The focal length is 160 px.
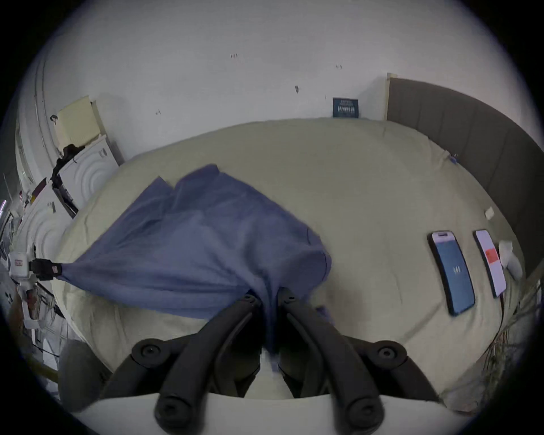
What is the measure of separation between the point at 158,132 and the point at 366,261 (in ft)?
4.692

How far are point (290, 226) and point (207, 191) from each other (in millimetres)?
186

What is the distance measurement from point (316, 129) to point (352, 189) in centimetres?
44.3

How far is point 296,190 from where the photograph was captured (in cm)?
30.7

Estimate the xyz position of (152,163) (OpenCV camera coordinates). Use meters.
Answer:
(-0.607, -0.275, 0.641)

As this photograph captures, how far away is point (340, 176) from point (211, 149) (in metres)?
0.502

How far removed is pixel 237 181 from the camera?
0.319m

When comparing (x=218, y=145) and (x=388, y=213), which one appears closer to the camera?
(x=388, y=213)

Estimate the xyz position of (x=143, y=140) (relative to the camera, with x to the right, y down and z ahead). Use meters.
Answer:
(-1.063, -0.639, 0.952)

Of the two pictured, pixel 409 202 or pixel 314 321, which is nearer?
pixel 314 321

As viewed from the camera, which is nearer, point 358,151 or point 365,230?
point 365,230

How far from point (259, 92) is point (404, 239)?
102.7 cm

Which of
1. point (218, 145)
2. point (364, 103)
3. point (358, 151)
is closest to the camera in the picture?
point (358, 151)

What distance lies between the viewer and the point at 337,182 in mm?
310

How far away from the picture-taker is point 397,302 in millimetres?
142

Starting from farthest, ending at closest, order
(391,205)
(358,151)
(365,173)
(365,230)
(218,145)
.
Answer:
(218,145), (358,151), (365,173), (391,205), (365,230)

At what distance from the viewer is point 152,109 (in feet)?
2.588

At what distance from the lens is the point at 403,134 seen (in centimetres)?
47.8

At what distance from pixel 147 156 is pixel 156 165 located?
42.8cm

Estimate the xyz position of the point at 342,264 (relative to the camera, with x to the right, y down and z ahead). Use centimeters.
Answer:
(9.2, 6.2, 19.3)

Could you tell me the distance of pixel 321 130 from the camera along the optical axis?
0.581 metres

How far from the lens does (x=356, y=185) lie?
298mm

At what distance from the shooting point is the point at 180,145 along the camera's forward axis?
77.7 cm
